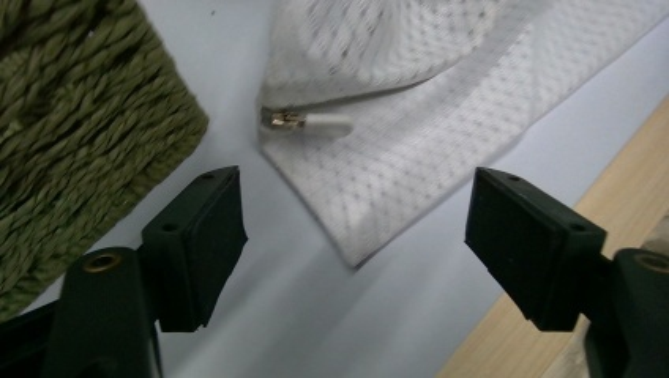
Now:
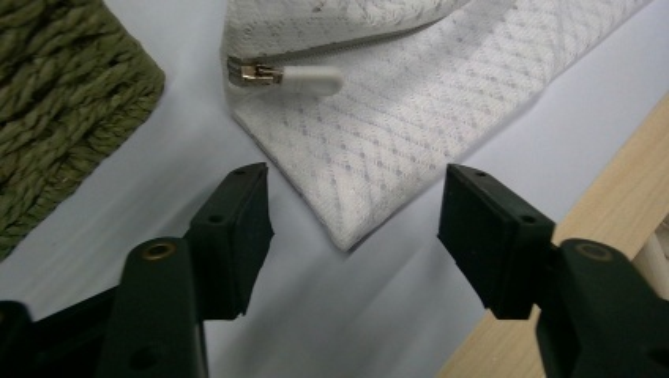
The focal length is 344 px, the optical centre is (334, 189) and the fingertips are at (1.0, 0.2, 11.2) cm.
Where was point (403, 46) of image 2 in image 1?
[404, 96]
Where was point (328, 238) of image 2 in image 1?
[339, 256]
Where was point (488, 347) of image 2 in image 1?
[486, 353]
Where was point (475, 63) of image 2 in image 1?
[465, 110]
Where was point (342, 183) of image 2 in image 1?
[352, 209]
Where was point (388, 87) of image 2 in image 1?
[391, 129]
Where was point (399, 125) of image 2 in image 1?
[400, 161]
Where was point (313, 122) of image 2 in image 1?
[328, 157]
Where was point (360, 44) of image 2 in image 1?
[368, 96]
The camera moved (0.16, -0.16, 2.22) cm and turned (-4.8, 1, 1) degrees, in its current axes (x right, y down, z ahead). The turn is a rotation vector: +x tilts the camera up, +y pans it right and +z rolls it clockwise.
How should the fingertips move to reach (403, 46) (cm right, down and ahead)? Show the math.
Match in image 1: (404, 96)
Lens distortion: small
With the camera's turn undone = (404, 96) rotated by (4.8, -1, -1) degrees = (398, 63)
Parallax in y = 63 − 46 = 17 px
Pixels from centre = 63 − 189 = -126 px
Depth = (focal length × move down − pixels from centre × move ahead) ÷ parallax = (344 × (-0.16) − (-126) × 2.22) ÷ 17 = (-55.04 − (-279.72)) ÷ 17 = 224.68 ÷ 17 = 13.2 cm
Right of the camera = (x − centre x) × depth ÷ focal length = (403 − 334) × 13.2 ÷ 344 = 2.6 cm
Down from the camera = (y − centre y) × depth ÷ focal length = (46 − 189) × 13.2 ÷ 344 = -5.5 cm
Offset = (right, down, depth) − fingertips = (2.6, -5.5, 13.2) − (1.0, 0.2, 11.2) = (1.6, -5.7, 2.0) cm
Between the fingers? no
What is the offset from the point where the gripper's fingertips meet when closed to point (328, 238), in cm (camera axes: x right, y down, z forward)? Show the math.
Match in image 1: (339, 256)
Lens distortion: small
With the camera's turn undone = (339, 256) rotated by (4.8, -1, -1) degrees = (334, 226)
Parallax in y = 226 − 238 = -12 px
Pixels from centre = 226 − 189 = 37 px
Depth = (focal length × move down − pixels from centre × move ahead) ÷ parallax = (344 × (-0.16) − 37 × 2.22) ÷ (-12) = (-55.04 − 82.14) ÷ (-12) = -137.18 ÷ (-12) = 11.4 cm
Right of the camera = (x − centre x) × depth ÷ focal length = (328 − 334) × 11.4 ÷ 344 = -0.2 cm
Down from the camera = (y − centre y) × depth ÷ focal length = (238 − 189) × 11.4 ÷ 344 = 1.6 cm
Offset = (right, down, depth) − fingertips = (-0.2, 1.6, 11.4) − (1.0, 0.2, 11.2) = (-1.2, 1.4, 0.2) cm
Between the fingers? maybe
